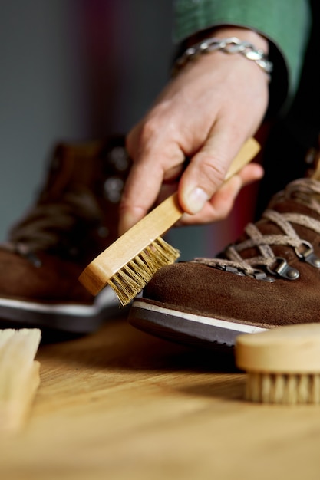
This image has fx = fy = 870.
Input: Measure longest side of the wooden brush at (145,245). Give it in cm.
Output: 14.8 centimeters
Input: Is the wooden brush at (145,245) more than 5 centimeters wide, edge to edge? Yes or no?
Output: no
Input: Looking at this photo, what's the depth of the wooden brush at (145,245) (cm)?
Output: 57.7 centimeters
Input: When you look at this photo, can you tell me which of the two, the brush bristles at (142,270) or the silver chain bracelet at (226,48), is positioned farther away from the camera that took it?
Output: the silver chain bracelet
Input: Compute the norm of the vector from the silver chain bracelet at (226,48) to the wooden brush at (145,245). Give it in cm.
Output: 19.9 centimeters
